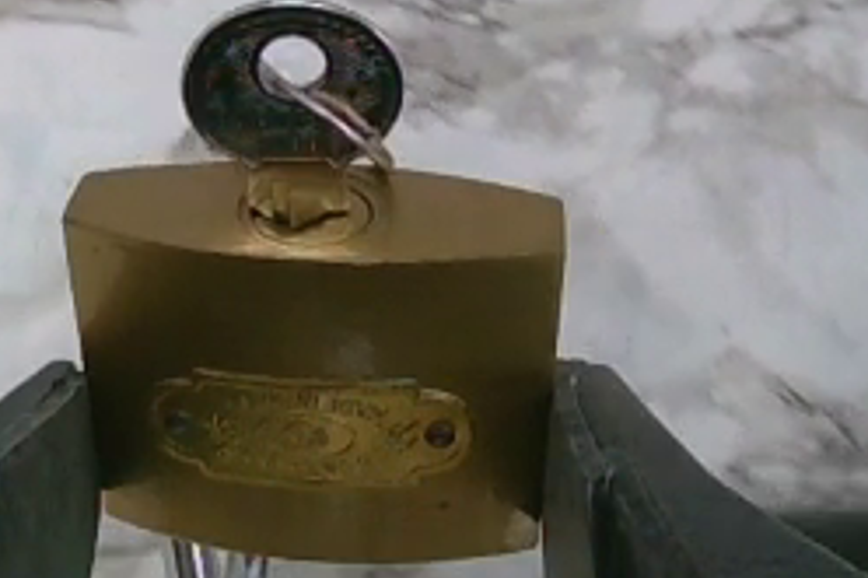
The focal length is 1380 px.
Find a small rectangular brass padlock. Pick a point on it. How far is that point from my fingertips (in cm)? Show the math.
Where the fingertips would meet: at (320, 396), depth ≈ 14.9 cm
Small rectangular brass padlock: at (316, 331), depth ≈ 12.9 cm
Ahead = object depth − fingertip depth = 12.9 − 14.9 = -2.0 cm
Right of the fingertips ≈ 0.1 cm
Down from the fingertips ≈ -0.9 cm
Straight-line distance = √(ahead² + right² + down²) = √((-2.0)² + 0.1² + (-0.9)²) = 2.2 cm
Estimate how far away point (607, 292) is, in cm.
39.7
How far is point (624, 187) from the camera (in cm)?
40.5
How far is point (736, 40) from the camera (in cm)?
43.1
